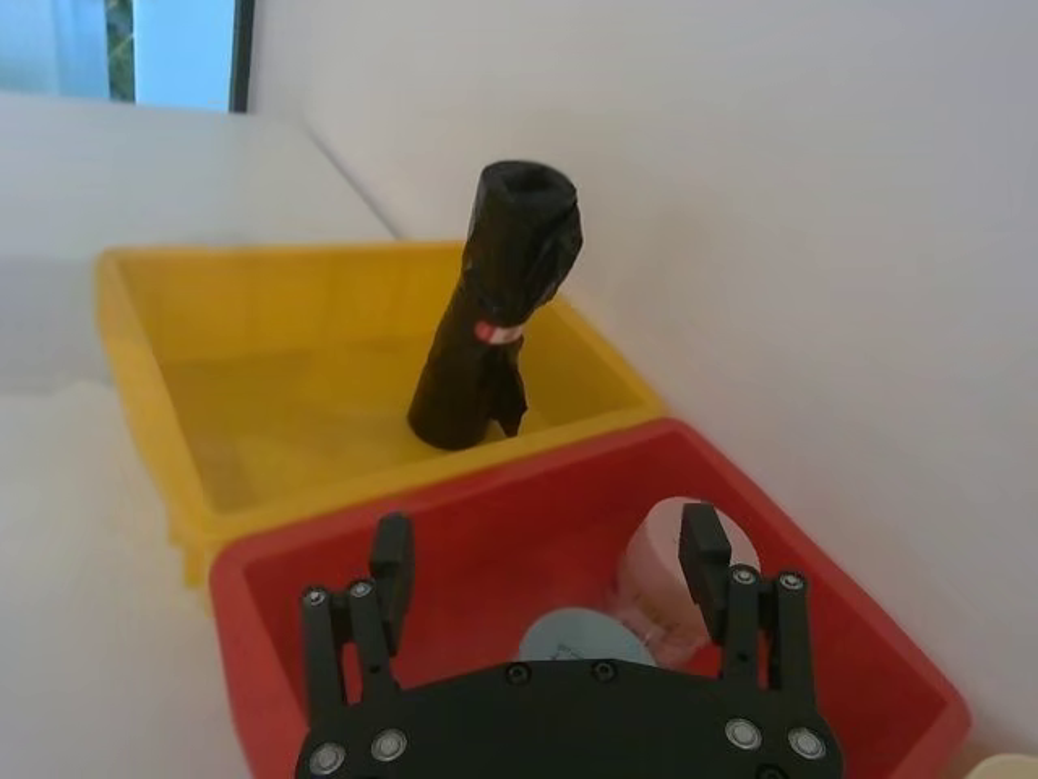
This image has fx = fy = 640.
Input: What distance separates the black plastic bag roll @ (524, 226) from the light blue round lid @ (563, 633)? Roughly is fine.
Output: Approximately 16cm.
